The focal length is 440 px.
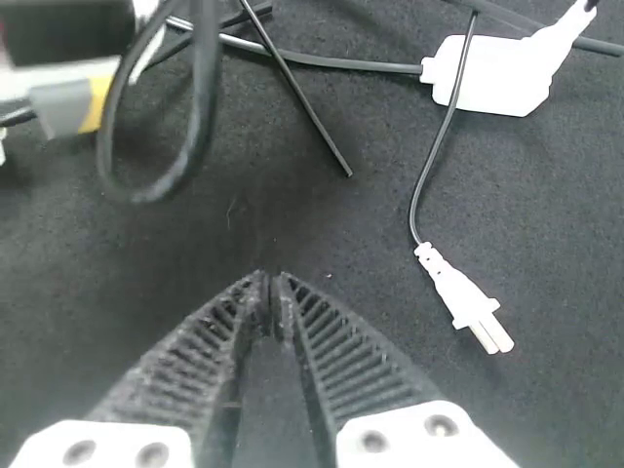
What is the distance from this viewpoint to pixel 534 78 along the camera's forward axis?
0.192 meters

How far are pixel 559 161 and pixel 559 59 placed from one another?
0.052 m

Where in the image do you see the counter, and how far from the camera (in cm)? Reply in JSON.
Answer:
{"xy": [585, 244], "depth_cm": 20.6}

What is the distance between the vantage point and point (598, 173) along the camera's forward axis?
21.5cm

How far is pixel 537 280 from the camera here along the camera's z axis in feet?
0.656

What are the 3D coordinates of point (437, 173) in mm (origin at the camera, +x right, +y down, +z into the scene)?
(61, -26, 207)

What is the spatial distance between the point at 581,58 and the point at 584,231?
9.2 cm

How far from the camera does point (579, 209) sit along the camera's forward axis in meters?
0.210

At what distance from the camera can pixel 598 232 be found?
20.8 centimetres

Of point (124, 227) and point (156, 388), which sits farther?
point (124, 227)

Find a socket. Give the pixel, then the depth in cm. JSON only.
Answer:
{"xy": [493, 70], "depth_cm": 19.6}

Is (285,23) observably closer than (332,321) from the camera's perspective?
No

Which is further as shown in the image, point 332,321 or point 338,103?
point 338,103

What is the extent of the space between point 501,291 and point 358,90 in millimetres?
114

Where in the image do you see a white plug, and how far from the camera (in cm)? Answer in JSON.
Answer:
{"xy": [457, 292], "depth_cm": 18.5}

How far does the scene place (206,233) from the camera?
0.191m

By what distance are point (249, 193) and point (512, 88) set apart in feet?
0.416

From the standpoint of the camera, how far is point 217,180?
19.7 centimetres

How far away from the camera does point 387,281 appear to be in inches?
7.62

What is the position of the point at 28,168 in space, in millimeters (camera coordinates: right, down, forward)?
(-119, -26, 190)
